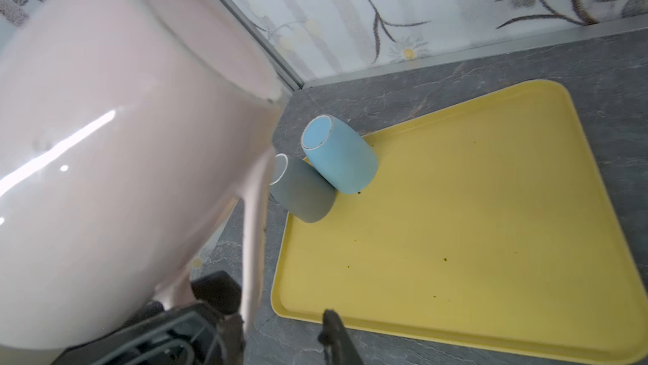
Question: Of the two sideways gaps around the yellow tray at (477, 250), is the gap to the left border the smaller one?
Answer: No

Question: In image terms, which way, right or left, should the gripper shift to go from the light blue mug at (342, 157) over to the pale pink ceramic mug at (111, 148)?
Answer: Left

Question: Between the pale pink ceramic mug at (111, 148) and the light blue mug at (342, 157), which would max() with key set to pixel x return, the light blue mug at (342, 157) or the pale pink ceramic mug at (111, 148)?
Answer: The light blue mug

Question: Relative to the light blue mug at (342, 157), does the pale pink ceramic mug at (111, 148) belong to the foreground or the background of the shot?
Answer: The foreground

